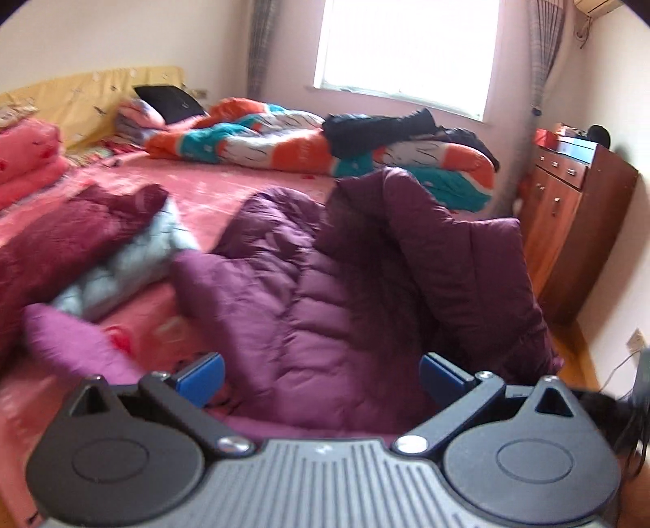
From the look of it, pixel (385, 484) is 5 cm from the camera.
From the look of it, pixel (79, 203) is 37 cm from the camera.
From the look of it, pixel (527, 136) is 161 cm from the camera.
From the look of it, pixel (297, 179) is 89 cm from the camera.
From the look of it, pixel (393, 102) is 192 cm from the camera.
